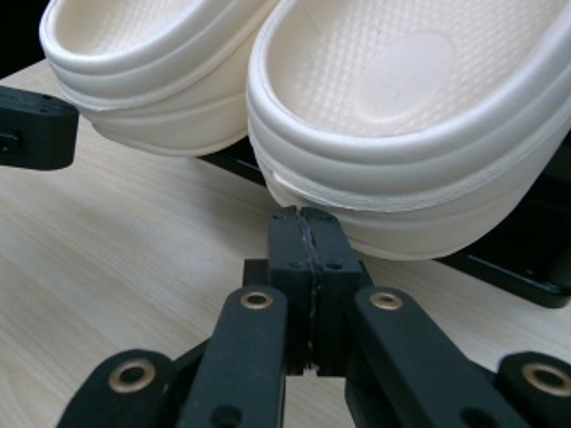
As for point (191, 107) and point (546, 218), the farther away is point (546, 218).
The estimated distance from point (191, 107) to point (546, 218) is 17.9 cm.
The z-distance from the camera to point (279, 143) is 10.3 cm.
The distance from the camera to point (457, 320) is 20.4 cm.
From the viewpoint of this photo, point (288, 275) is 7.8 cm away.
